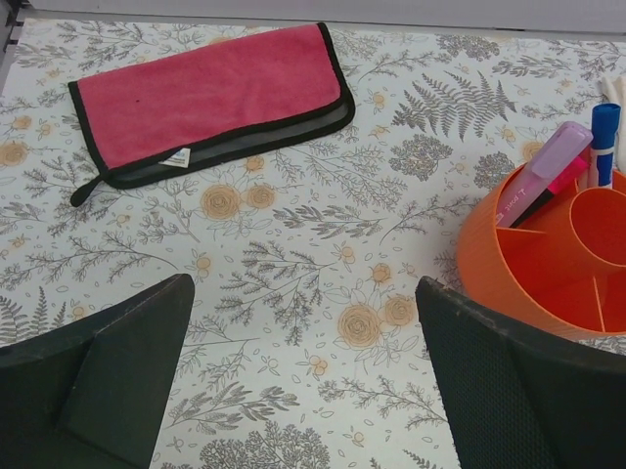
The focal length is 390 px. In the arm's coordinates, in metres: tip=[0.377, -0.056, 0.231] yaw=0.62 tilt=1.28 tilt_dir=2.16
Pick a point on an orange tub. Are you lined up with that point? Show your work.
Orange tub: at (551, 273)
Where the gripper would land, going straight down: (282, 349)
Gap right in the picture ≈ 0.208 m
Gap up in the picture ≈ 0.051 m
Picture right, in the arm's axes = (cos(yaw), sin(yaw)) = (cos(0.62), sin(0.62)) = (0.814, 0.581)
Picture up, in the arm's axes = (-sin(yaw), cos(yaw)) = (-0.581, 0.814)
Move = gap right × picture right + gap up × picture up = 0.208 × (0.814, 0.581) + 0.051 × (-0.581, 0.814) = (0.140, 0.162) m
Target = tip + move = (0.377, -0.056) + (0.140, 0.162) = (0.517, 0.106) m
Distance to move = √(0.140² + 0.162²) = 0.214 m
Lined up (within 0.02 m)? 0.214 ≥ 0.02, so no
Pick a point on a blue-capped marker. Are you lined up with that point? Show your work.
Blue-capped marker: at (604, 114)
Where the gripper would land, going straight down: (282, 349)
Gap right in the picture ≈ 0.225 m
Gap up in the picture ≈ 0.149 m
Picture right, in the arm's axes = (cos(yaw), sin(yaw)) = (cos(0.62), sin(0.62)) = (0.814, 0.581)
Picture up, in the arm's axes = (-sin(yaw), cos(yaw)) = (-0.581, 0.814)
Move = gap right × picture right + gap up × picture up = 0.225 × (0.814, 0.581) + 0.149 × (-0.581, 0.814) = (0.097, 0.252) m
Target = tip + move = (0.377, -0.056) + (0.097, 0.252) = (0.474, 0.196) m
Distance to move = √(0.097² + 0.252²) = 0.270 m
Lined up (within 0.02 m)? 0.270 ≥ 0.02, so no
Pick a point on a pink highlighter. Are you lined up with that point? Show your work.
Pink highlighter: at (572, 137)
Where the gripper would land, going straight down: (282, 349)
Gap right in the picture ≈ 0.208 m
Gap up in the picture ≈ 0.138 m
Picture right, in the arm's axes = (cos(yaw), sin(yaw)) = (cos(0.62), sin(0.62)) = (0.814, 0.581)
Picture up, in the arm's axes = (-sin(yaw), cos(yaw)) = (-0.581, 0.814)
Move = gap right × picture right + gap up × picture up = 0.208 × (0.814, 0.581) + 0.138 × (-0.581, 0.814) = (0.089, 0.233) m
Target = tip + move = (0.377, -0.056) + (0.089, 0.233) = (0.466, 0.177) m
Distance to move = √(0.089² + 0.233²) = 0.249 m
Lined up (within 0.02 m)? 0.249 ≥ 0.02, so no
